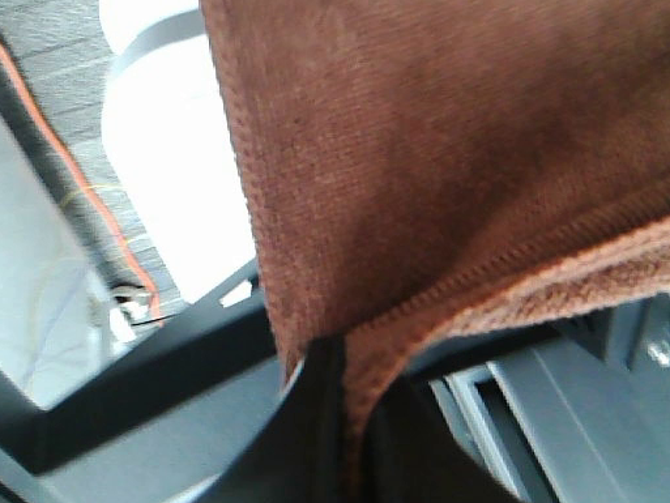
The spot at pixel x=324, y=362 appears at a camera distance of 10.6 cm.
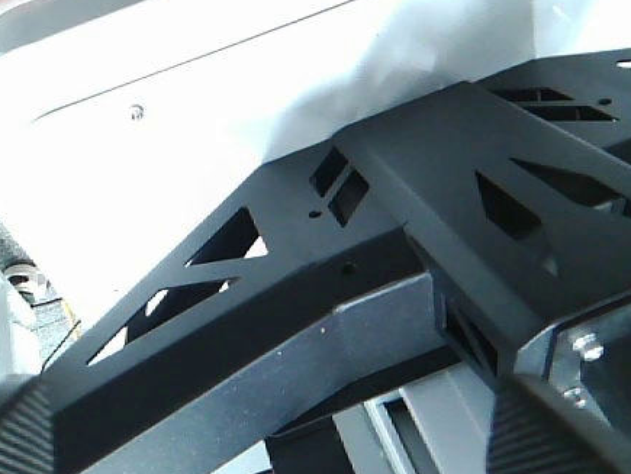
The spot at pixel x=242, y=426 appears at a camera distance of 30.0 cm.
